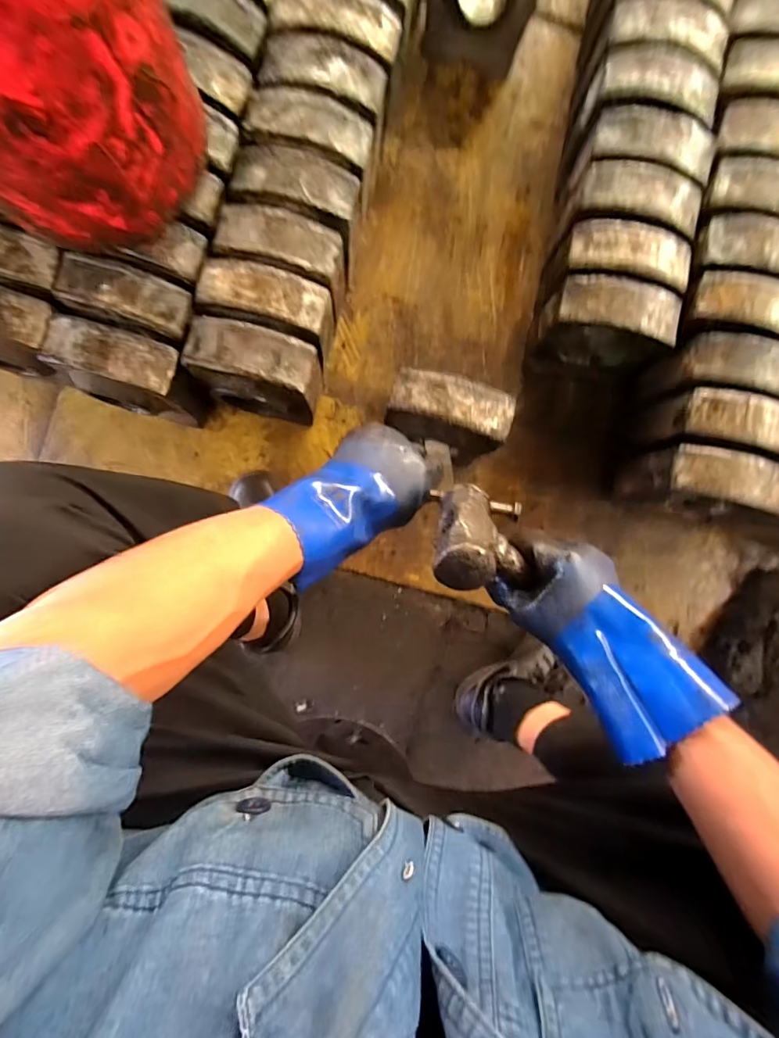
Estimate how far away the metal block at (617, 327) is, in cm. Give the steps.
Edges: (537, 320), (679, 320)
Real span ≈ 20.5 cm
Span in pixels = 679 - 537 = 142 px
Focal length ≈ 470 px
Distance = focal length * real span / span in pixels = 470 * 20.5 / 142 = 67.9 cm
